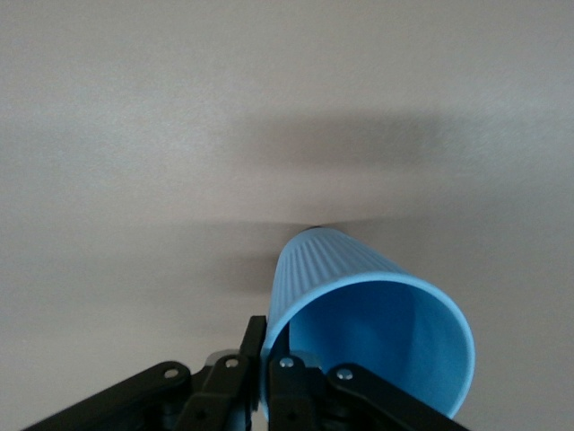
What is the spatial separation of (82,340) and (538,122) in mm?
330

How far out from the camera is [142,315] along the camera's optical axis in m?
0.234

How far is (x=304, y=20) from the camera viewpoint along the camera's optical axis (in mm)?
195

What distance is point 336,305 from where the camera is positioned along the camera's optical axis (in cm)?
22.9

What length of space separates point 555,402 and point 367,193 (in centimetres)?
22.0

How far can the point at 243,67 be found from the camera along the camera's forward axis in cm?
20.0

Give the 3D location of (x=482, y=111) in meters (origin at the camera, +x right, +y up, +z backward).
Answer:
(0.117, 0.065, -0.209)

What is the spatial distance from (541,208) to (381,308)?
0.418ft

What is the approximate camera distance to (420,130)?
21.1 centimetres

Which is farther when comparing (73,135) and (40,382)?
(40,382)

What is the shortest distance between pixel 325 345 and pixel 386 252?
0.072 m

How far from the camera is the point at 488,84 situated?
206 millimetres

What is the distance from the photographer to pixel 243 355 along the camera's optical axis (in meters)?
0.124

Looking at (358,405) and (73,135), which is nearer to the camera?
(358,405)

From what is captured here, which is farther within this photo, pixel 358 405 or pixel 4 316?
pixel 4 316

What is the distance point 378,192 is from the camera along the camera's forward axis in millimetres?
219

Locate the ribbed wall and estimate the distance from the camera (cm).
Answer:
(368, 332), 20.1 cm

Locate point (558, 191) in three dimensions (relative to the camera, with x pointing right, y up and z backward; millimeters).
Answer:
(173, 18, -222)
